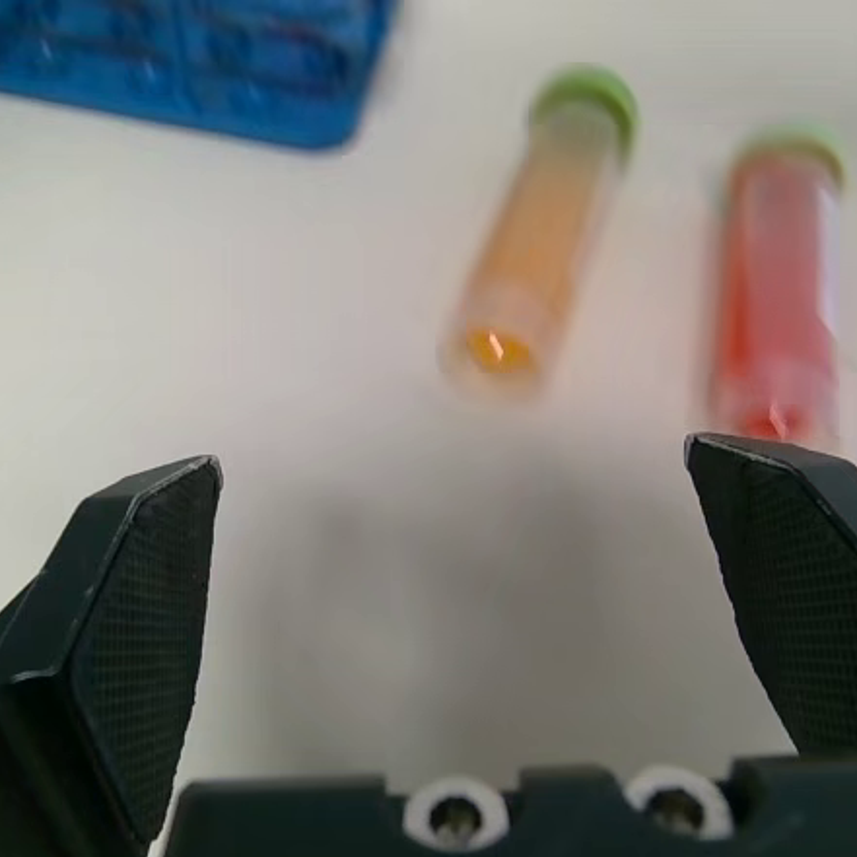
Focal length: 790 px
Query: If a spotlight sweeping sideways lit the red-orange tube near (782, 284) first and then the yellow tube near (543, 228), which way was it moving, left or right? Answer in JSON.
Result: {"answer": "left"}
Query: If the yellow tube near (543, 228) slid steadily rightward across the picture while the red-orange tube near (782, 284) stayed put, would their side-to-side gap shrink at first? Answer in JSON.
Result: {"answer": "yes"}
